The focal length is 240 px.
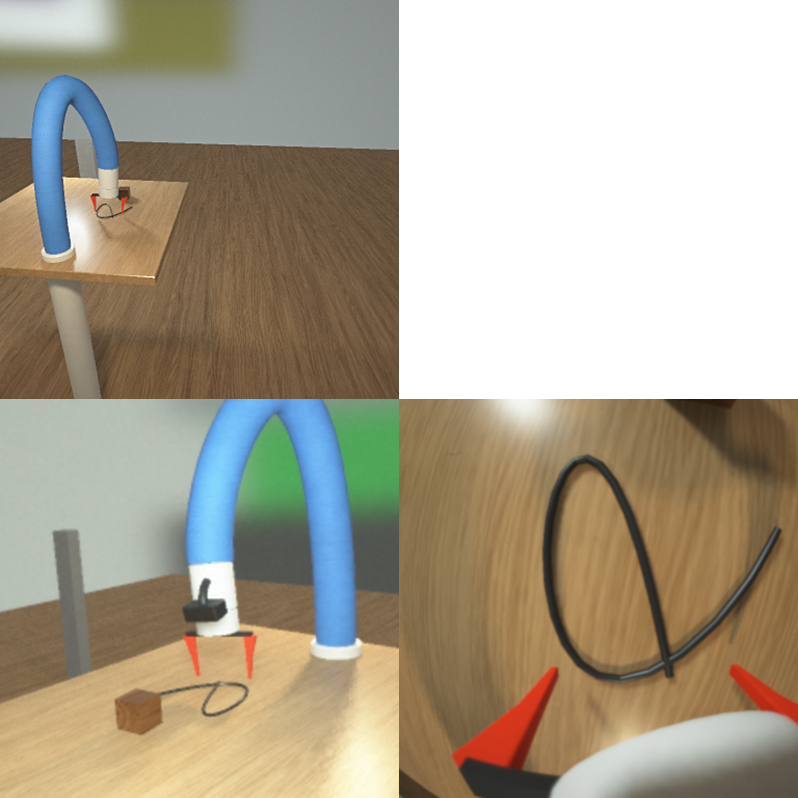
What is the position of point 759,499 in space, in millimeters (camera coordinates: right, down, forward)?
(89, -56, 101)

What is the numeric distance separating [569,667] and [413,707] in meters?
0.190

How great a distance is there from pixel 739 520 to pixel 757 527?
1.1cm

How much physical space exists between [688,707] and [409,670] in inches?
9.12

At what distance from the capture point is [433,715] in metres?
0.165

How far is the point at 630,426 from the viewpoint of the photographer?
0.106 m

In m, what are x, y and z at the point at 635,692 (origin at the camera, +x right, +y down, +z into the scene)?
(0.021, 0.055, 0.129)

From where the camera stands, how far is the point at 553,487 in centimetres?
11.4

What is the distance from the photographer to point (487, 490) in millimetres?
124

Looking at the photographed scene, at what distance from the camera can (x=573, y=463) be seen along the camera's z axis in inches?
4.32

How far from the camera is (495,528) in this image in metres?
0.127

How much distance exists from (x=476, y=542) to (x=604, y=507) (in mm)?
81

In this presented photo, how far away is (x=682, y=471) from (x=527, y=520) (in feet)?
0.291

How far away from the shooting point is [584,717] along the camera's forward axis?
13.7cm

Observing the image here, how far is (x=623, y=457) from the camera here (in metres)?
0.110

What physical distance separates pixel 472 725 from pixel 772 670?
227mm

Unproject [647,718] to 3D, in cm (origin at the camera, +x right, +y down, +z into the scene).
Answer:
(2.9, 7.4, 13.1)

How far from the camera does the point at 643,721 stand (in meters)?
0.132
